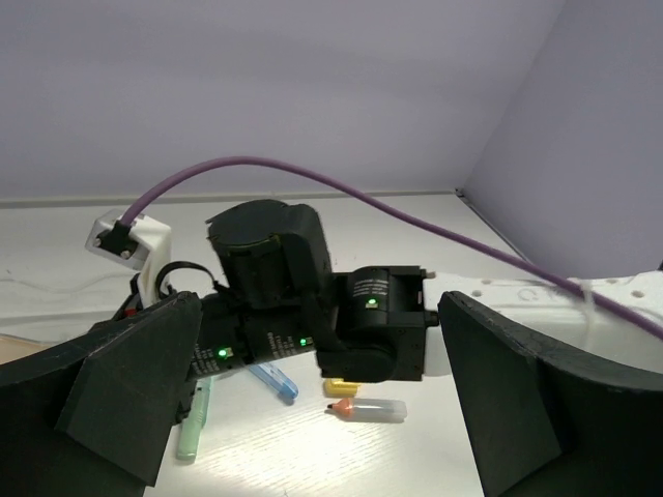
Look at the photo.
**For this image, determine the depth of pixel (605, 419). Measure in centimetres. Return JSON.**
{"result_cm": 6.0}

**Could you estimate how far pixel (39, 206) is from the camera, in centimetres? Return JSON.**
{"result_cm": 62.6}

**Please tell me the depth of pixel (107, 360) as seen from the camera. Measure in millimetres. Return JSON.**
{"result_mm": 91}

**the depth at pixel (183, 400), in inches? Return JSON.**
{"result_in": 11.5}

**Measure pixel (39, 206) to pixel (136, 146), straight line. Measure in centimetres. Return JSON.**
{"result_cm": 17.3}

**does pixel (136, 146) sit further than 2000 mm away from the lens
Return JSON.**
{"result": false}

